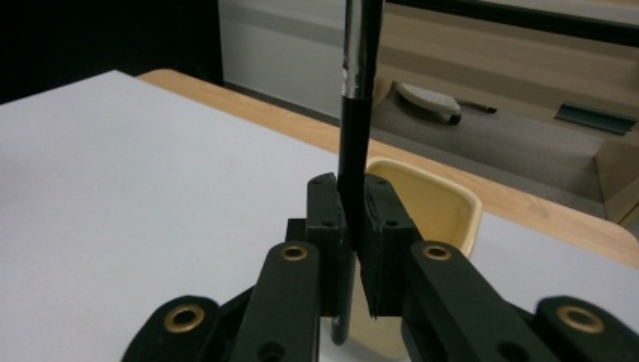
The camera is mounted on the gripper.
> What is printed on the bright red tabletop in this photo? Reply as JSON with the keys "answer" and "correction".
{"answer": null, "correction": "The tabletop is not bright red; it is a pale whitish grey, and no print is visible on it."}
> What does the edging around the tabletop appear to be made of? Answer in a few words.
Wood or wood-look trim
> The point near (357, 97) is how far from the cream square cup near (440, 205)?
17 centimeters.
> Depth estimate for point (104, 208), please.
33 centimeters.
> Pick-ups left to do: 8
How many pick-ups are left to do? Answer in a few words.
8 pick-ups
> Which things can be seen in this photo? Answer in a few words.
Gripper, slim rod, container, table, chair base
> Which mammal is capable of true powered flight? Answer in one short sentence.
The bat is capable of true powered flight.
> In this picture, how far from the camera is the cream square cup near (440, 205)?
23 centimeters.
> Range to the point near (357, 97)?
8 centimeters.
